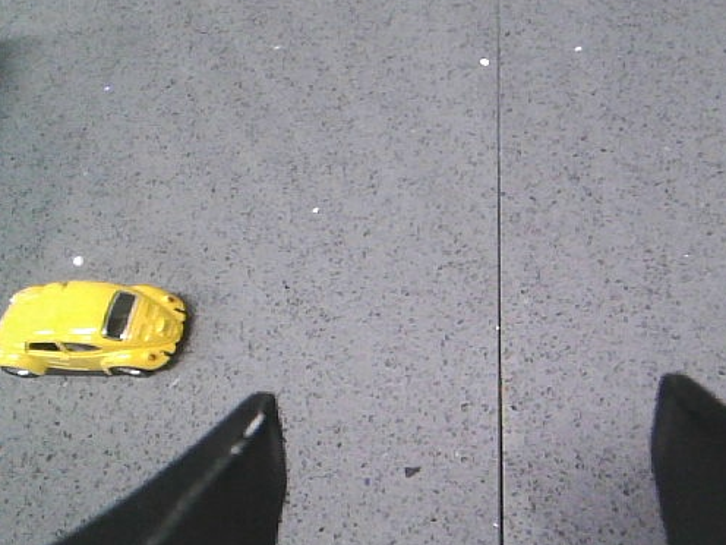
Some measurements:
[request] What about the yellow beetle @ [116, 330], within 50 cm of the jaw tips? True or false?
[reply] True
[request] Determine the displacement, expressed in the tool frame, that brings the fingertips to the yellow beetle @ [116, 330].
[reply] 18.2 cm left / 10.3 cm down / 23.4 cm forward
